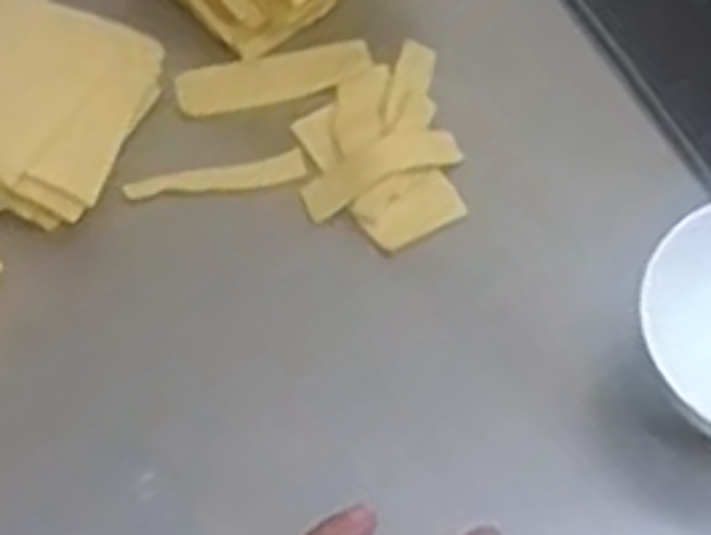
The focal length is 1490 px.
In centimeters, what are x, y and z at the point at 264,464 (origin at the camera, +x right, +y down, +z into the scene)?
(-3.4, 7.4, 56.0)

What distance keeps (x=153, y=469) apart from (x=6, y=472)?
0.055m

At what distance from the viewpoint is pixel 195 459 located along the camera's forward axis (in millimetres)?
559

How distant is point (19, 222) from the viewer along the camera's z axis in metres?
0.589

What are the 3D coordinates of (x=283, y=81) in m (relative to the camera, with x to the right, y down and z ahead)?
(-0.031, -0.079, 0.632)

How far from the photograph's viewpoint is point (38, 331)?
0.581 meters

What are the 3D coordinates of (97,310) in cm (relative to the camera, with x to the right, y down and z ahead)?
(-10.2, 1.7, 58.4)

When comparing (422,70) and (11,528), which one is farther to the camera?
(422,70)

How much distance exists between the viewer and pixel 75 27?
0.617 m

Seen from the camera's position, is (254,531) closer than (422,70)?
Yes

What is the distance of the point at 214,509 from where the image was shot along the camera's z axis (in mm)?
555

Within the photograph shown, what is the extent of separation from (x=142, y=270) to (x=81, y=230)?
0.030 metres

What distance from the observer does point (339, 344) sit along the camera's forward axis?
58.1 centimetres

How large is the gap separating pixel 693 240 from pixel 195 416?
7.65 inches

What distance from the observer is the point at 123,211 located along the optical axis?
23.68 inches

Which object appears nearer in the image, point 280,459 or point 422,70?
point 280,459

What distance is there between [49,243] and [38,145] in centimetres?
4.0

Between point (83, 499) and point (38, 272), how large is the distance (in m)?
0.096

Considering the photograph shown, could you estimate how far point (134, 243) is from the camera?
598 mm

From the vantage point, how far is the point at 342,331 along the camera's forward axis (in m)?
0.585

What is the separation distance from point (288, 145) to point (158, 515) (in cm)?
16.5
